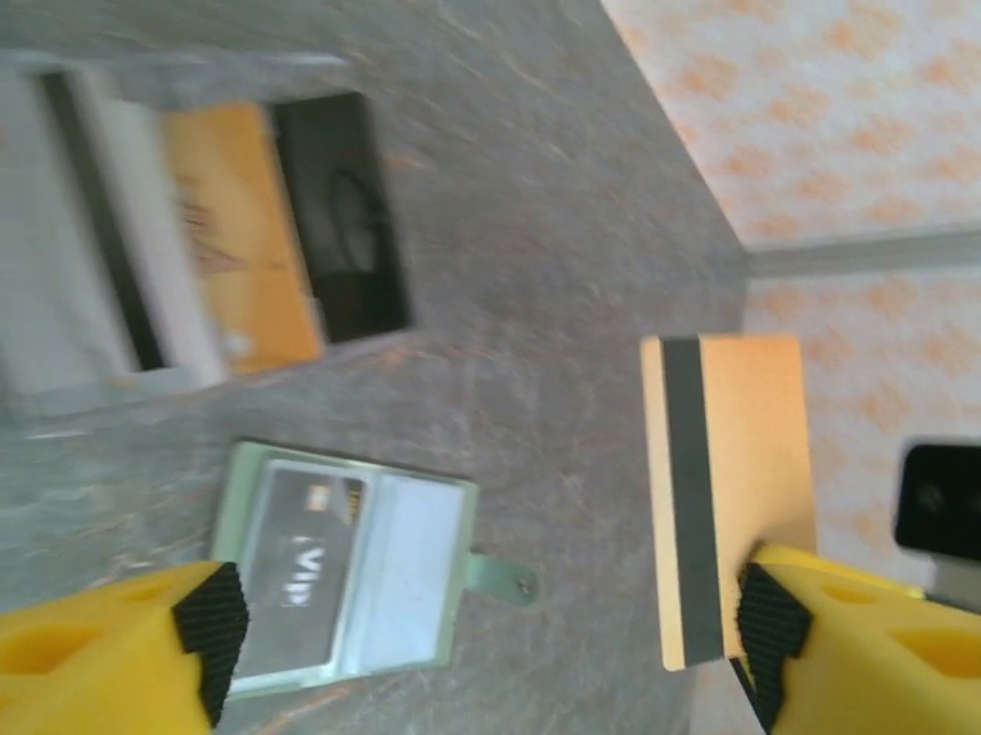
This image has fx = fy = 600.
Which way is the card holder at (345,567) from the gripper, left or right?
left
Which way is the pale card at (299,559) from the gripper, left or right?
left
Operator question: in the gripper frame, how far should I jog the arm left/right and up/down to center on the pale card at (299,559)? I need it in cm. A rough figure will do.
left 9, then down 12
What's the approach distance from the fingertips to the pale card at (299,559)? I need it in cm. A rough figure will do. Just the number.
14
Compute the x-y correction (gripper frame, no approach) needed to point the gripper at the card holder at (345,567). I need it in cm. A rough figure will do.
left 7, then down 14
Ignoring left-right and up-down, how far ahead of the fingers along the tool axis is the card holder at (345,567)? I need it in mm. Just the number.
149
